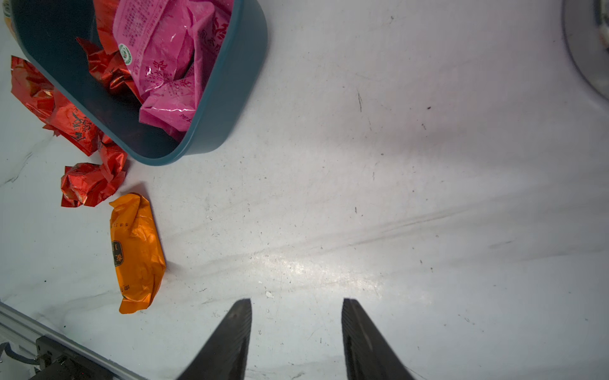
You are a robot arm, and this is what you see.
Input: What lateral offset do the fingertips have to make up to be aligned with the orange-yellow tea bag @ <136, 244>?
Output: 19.9 cm to the left
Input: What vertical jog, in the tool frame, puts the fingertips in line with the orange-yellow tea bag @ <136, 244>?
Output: 8.3 cm down
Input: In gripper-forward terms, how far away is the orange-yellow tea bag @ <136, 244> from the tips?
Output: 14.0 cm
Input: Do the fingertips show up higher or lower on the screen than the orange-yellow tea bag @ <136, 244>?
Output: lower
